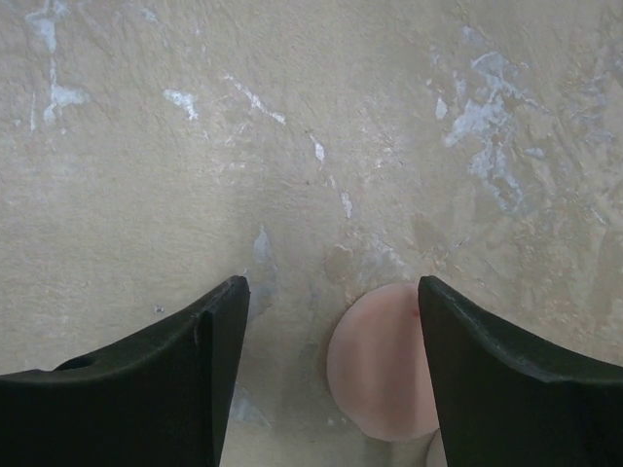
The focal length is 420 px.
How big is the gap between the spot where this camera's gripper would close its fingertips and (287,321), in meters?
0.025

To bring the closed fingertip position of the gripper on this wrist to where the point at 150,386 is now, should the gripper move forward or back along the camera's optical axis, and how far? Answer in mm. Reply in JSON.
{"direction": "back", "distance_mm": 76}

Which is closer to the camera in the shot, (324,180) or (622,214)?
(324,180)

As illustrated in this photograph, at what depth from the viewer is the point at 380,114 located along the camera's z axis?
0.164m

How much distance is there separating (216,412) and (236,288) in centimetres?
3.7

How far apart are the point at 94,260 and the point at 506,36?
18.2 cm

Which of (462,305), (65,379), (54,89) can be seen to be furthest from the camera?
(54,89)

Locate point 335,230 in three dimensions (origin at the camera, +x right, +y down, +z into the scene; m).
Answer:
(0.009, -0.001, 0.162)

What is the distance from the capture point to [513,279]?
0.173 m

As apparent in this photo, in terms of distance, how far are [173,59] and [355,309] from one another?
4.34 inches

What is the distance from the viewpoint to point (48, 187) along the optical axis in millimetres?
147

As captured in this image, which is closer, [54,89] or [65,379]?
[65,379]

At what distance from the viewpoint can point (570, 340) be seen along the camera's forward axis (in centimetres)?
17.8

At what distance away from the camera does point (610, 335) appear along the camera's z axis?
18.1cm

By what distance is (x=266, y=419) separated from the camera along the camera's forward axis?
15.9cm

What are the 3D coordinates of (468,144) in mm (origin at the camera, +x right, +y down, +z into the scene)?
(64, -36, 169)

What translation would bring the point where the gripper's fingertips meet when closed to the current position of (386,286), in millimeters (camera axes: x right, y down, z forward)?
(21, 3, 11)

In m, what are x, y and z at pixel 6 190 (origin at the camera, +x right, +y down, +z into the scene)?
(-0.101, -0.014, 0.145)

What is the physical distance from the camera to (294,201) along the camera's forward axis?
15.9 centimetres

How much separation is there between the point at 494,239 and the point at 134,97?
0.148 metres

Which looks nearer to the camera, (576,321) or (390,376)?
(390,376)

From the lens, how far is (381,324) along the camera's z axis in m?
0.152

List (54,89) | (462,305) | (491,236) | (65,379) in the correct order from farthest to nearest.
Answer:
(491,236)
(54,89)
(462,305)
(65,379)

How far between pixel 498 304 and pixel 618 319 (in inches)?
2.45

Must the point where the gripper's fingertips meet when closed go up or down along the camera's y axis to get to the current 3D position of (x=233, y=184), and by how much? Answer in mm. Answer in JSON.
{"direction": "up", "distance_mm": 35}

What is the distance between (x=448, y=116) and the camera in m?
0.168
